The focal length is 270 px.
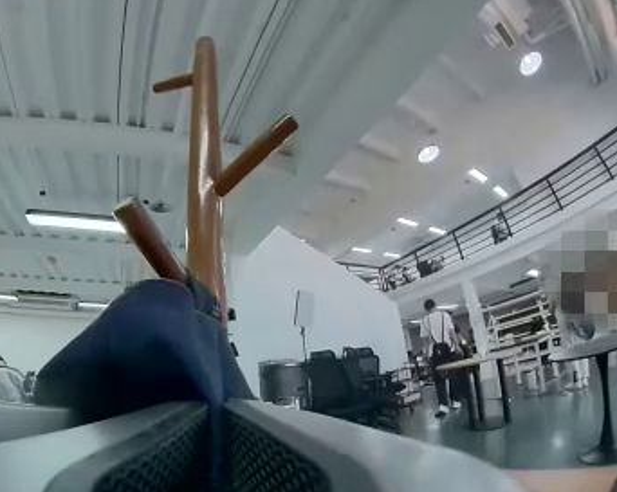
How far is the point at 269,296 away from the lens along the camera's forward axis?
12.006ft

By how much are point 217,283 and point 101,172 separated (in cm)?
251.3

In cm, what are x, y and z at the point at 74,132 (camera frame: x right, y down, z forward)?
(-155.0, -87.0, 138.2)

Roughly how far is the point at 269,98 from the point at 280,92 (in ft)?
0.269

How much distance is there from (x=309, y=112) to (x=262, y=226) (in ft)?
4.303

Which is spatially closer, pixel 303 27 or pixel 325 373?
pixel 303 27

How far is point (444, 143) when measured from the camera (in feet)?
19.858

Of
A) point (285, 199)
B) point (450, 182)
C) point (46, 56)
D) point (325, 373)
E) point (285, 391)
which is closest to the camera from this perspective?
point (46, 56)

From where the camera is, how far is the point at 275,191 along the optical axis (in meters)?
2.553

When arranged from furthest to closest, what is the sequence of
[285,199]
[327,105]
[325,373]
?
[325,373] > [285,199] > [327,105]

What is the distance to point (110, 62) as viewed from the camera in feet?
3.875

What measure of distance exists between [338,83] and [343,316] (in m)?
3.661

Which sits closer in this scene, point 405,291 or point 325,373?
point 325,373

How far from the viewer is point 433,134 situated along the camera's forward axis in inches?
235.15

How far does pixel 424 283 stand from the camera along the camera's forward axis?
691.0 cm

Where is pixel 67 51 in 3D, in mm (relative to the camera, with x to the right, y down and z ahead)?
(-1253, -1206, 994)

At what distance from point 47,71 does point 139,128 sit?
2.476 ft

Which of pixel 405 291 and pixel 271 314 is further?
pixel 405 291

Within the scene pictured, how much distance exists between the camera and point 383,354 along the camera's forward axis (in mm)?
5040

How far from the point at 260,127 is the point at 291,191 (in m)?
0.640

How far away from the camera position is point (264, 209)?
108.51 inches

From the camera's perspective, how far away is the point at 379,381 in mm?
3774

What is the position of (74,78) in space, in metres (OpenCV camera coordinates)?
(-1.334, -1.121, 1.149)
